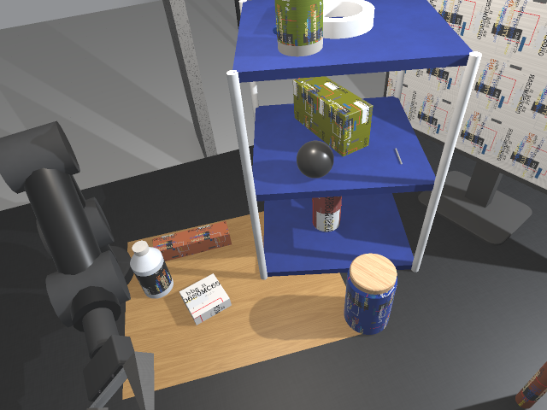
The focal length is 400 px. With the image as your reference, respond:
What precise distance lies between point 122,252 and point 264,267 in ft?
1.10

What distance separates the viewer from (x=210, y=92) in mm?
2800

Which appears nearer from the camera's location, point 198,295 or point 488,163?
point 198,295

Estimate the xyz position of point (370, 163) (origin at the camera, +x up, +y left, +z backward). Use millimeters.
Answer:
(77, -181, -737)

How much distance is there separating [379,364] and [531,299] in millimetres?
340

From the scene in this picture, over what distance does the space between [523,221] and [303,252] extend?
1.688 feet

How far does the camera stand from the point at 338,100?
2.419ft

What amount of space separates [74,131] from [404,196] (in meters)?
2.28

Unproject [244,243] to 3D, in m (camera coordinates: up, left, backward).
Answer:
(-0.093, 0.068, -0.941)

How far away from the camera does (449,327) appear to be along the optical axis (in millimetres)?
751

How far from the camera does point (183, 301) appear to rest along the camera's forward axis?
837mm

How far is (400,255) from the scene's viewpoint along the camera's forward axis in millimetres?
862

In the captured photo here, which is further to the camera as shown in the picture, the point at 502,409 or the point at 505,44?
the point at 505,44

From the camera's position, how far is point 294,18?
0.53 meters

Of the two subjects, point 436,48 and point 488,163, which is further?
point 488,163

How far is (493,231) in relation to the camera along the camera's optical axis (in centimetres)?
89.7

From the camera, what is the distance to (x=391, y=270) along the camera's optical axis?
26.59 inches

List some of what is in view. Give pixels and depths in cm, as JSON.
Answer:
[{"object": "box", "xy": [205, 299], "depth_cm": 80.5}]
